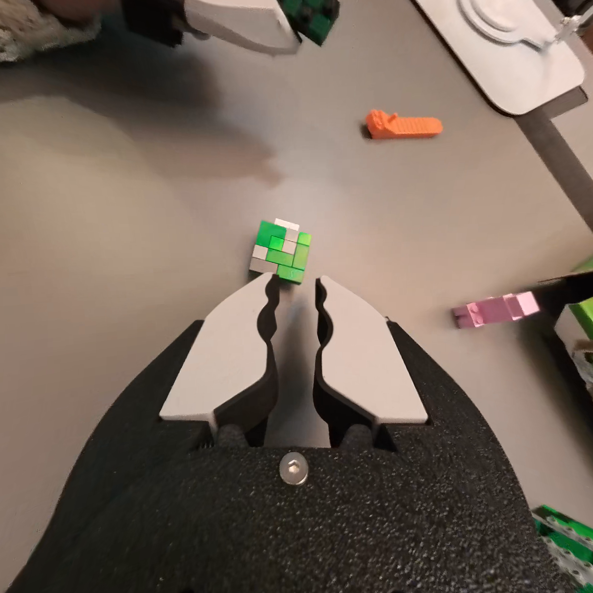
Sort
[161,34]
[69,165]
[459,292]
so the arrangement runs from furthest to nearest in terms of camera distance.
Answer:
[459,292] > [69,165] > [161,34]

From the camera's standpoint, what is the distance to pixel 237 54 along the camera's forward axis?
0.193 metres

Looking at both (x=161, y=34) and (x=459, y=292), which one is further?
(x=459, y=292)

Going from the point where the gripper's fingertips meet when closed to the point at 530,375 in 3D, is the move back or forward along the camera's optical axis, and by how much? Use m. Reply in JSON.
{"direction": "forward", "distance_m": 0.043}

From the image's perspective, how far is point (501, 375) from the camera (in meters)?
0.181

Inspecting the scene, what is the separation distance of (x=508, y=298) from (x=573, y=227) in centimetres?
16.0

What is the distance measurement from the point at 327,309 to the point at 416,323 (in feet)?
0.348

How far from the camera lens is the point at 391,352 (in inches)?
3.20

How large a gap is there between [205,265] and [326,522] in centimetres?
14.0

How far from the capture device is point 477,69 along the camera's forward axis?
0.244 meters

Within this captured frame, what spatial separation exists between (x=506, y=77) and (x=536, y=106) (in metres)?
0.043

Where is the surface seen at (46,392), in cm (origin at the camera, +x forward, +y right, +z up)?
(12.4, -12.5, -4.8)

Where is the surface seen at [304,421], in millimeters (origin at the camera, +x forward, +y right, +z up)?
(147, 5, -74)

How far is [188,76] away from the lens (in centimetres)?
18.0

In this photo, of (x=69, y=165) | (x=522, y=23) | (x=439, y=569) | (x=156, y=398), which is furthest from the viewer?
(x=522, y=23)

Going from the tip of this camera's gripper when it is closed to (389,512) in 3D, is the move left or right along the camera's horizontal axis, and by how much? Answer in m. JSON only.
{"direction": "right", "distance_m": 0.016}

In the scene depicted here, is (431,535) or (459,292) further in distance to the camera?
(459,292)

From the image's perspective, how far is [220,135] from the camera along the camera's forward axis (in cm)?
17.6

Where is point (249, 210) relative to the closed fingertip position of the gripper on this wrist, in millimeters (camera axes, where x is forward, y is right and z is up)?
(25, -32, 49)

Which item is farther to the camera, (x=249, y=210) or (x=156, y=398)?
(x=249, y=210)

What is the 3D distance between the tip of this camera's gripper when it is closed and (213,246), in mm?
59

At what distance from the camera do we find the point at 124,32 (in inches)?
6.94

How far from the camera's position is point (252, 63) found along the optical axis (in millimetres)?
194

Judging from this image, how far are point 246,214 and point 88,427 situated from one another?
146 millimetres

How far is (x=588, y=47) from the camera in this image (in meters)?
1.421

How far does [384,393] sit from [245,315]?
0.182ft

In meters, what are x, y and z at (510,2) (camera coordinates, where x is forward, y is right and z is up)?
(0.270, 0.232, 0.319)
